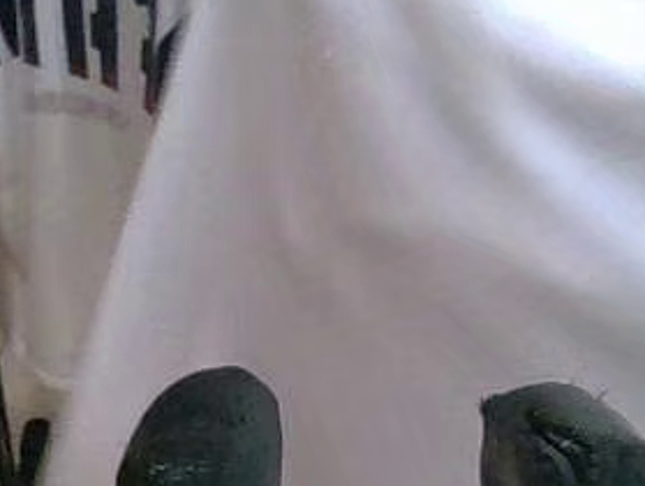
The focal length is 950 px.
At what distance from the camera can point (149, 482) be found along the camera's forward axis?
71 millimetres

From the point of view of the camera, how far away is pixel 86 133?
0.725m

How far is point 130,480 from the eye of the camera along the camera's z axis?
73 mm

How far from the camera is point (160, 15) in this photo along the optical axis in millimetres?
623
